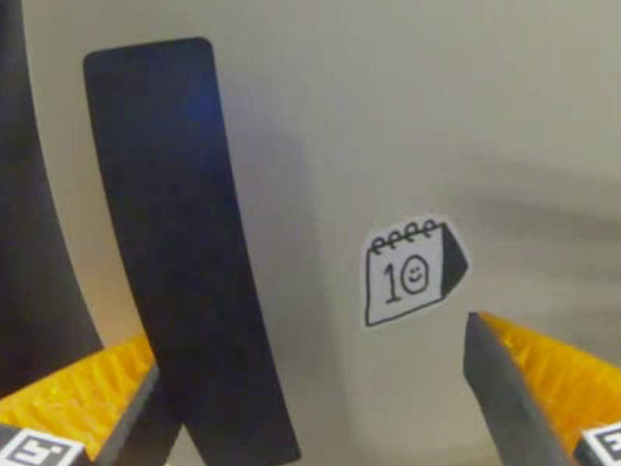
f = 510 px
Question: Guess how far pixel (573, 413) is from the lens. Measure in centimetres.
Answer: 10.0 centimetres

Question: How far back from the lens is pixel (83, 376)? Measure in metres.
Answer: 0.121 metres

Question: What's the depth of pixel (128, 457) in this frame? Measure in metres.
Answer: 0.098 metres

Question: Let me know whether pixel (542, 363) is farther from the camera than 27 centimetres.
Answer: no

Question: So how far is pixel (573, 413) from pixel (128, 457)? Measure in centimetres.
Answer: 9.8 centimetres

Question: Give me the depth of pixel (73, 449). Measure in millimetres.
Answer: 84 millimetres

